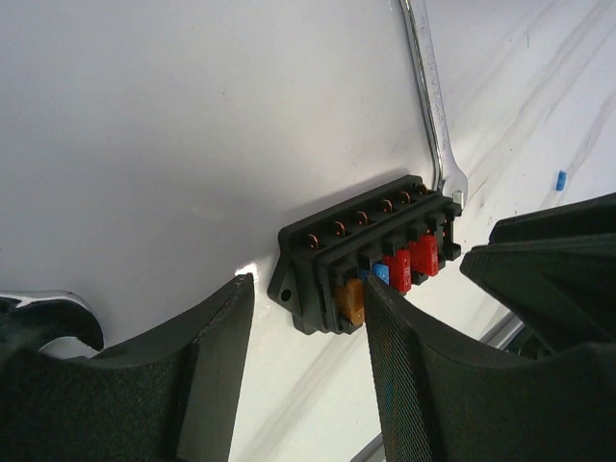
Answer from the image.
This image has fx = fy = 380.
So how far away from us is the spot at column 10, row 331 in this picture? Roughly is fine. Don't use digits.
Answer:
Ten centimetres
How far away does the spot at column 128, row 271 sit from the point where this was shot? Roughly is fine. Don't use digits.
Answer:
Twelve centimetres
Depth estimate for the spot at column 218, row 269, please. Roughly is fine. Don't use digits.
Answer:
Fifteen centimetres
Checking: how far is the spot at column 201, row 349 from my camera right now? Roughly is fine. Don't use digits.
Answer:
Eight centimetres
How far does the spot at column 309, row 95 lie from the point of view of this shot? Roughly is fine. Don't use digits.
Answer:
Sixteen centimetres
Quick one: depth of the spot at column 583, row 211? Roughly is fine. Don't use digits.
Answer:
Fifteen centimetres
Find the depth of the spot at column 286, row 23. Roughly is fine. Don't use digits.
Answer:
Fourteen centimetres
